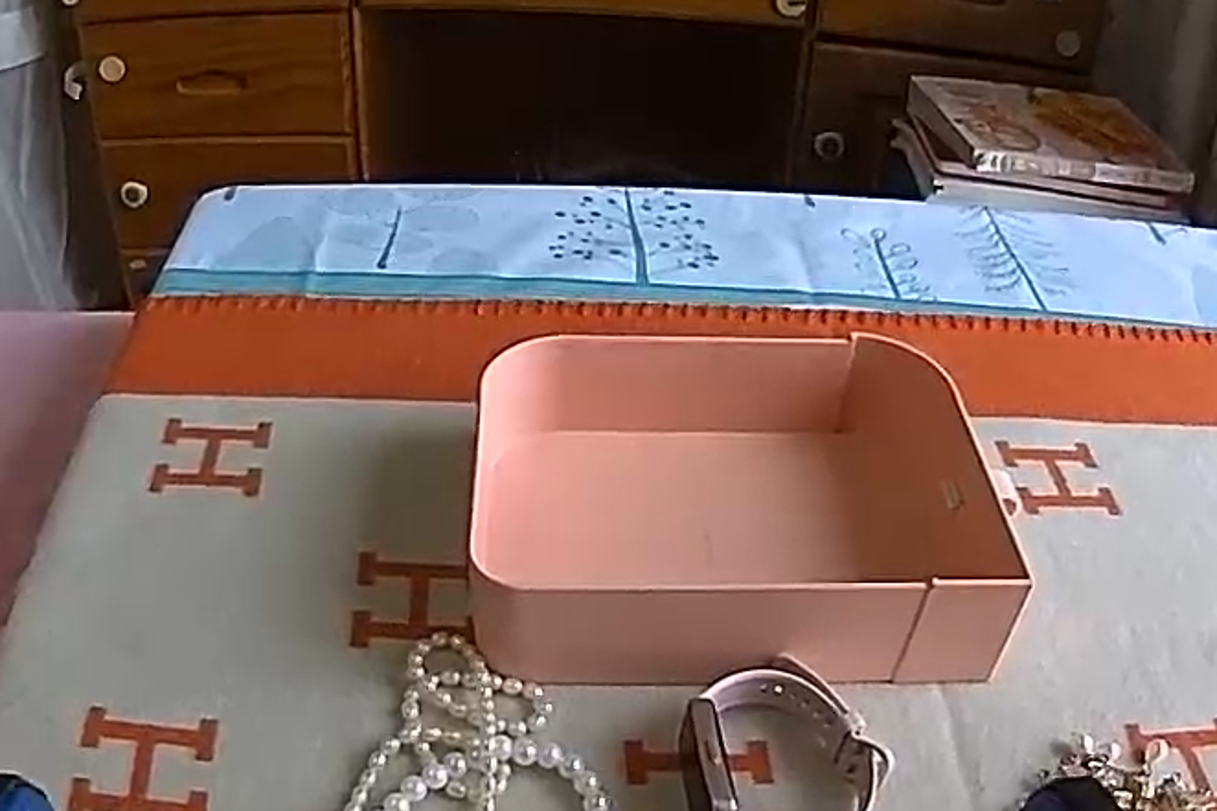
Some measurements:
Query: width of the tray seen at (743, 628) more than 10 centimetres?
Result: yes
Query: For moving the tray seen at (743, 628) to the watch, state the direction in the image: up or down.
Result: down
